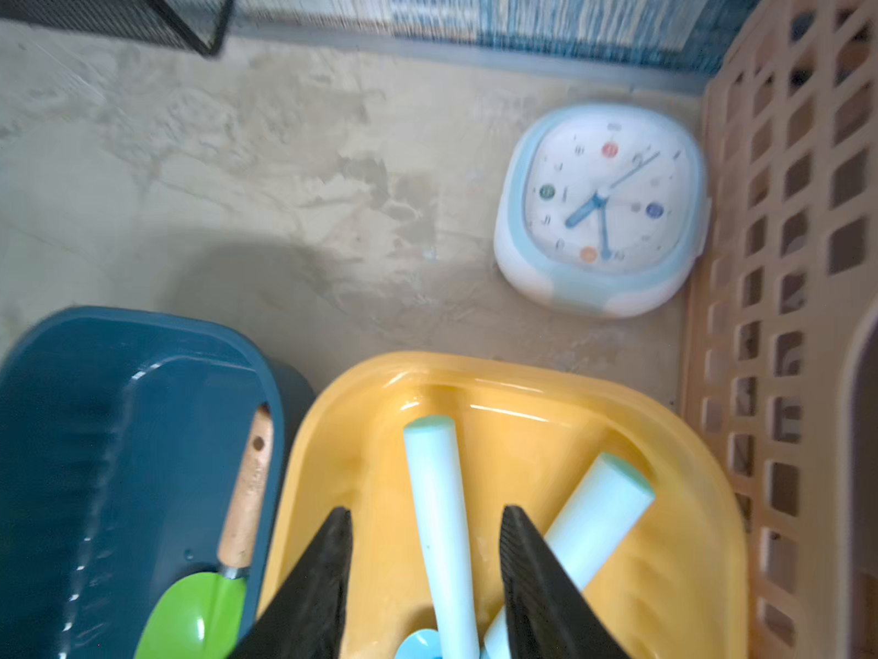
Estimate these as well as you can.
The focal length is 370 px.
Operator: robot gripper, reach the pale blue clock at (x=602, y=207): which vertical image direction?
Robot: up
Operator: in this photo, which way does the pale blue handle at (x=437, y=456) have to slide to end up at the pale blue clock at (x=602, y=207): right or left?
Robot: right
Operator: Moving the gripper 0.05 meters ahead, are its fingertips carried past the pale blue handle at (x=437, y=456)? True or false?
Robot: false
